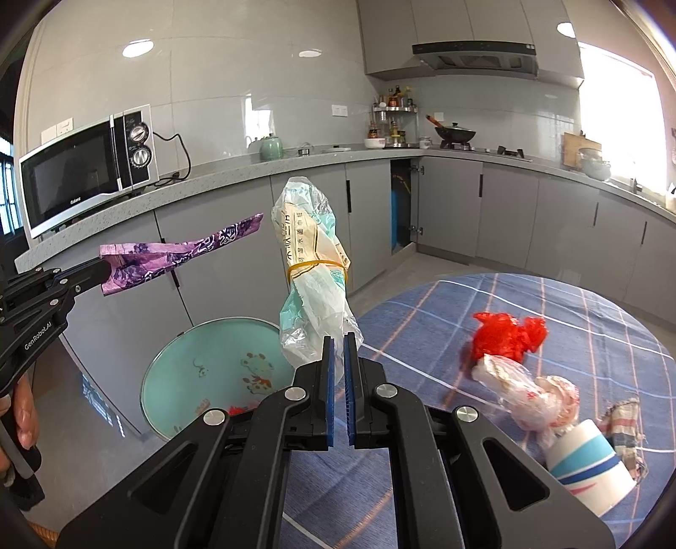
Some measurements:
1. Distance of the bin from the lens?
38 cm
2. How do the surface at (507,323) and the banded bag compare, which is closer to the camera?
the banded bag
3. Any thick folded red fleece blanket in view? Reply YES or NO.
NO
